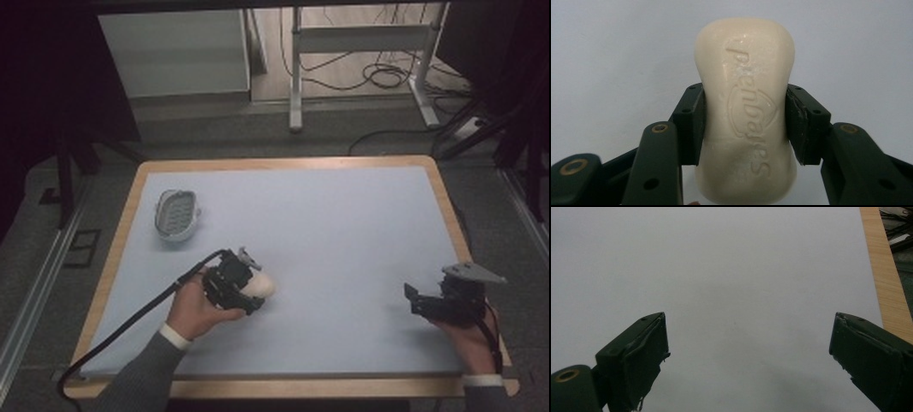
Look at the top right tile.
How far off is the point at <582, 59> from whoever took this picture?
It's about 14.2 centimetres away.
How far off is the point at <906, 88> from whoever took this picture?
It's about 15.2 centimetres away.
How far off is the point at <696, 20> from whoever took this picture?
It's about 15.1 centimetres away.
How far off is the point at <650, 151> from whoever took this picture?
It's about 6.1 centimetres away.
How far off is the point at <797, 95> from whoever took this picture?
It's about 9.2 centimetres away.
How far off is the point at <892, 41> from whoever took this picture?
It's about 15.7 centimetres away.
